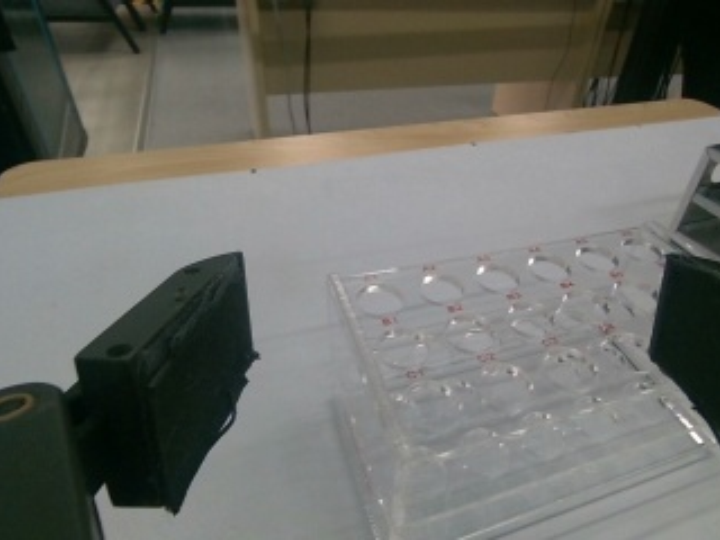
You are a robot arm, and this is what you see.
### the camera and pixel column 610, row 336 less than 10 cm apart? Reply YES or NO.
NO

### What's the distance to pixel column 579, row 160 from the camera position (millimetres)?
425

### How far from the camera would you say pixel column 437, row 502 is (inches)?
7.3

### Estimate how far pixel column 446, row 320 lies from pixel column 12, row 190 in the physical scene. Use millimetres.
395

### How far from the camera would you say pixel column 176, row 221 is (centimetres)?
34.0

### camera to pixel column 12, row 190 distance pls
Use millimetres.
409

